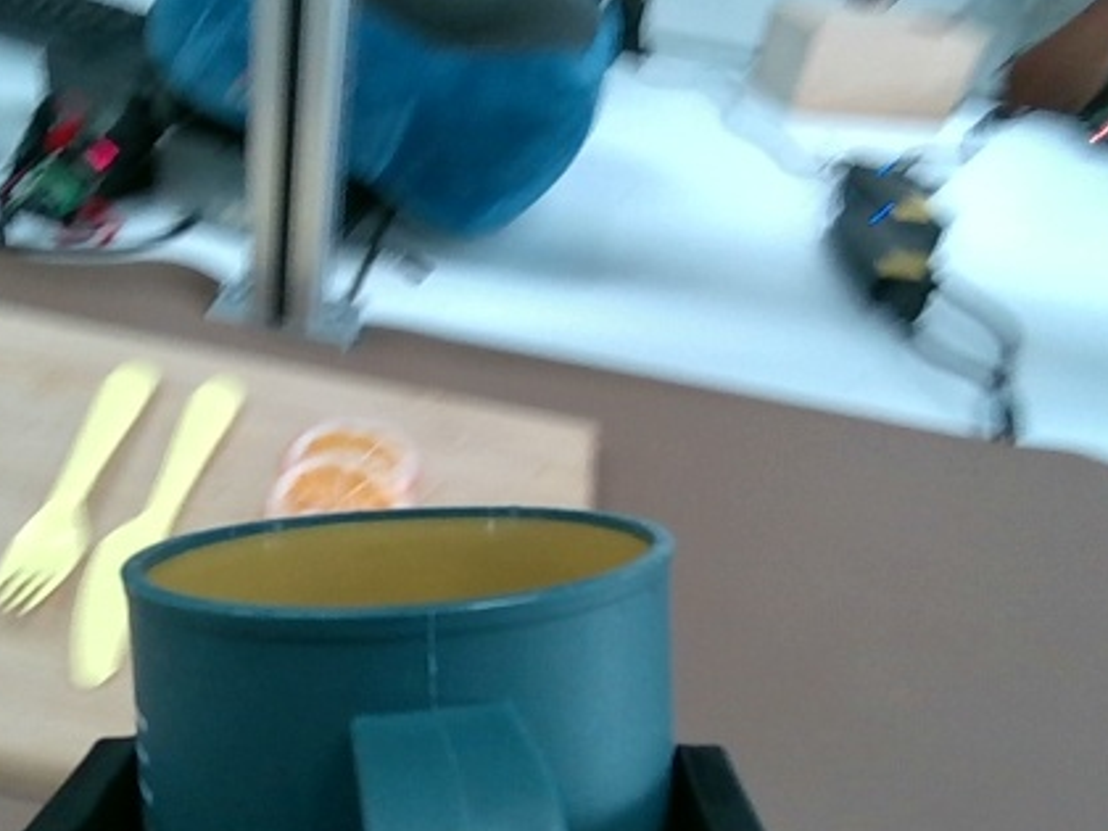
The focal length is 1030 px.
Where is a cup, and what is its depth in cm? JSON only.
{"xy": [404, 708], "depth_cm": 10.7}
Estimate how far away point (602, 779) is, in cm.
11.7
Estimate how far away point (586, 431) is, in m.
0.507
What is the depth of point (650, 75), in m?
1.061
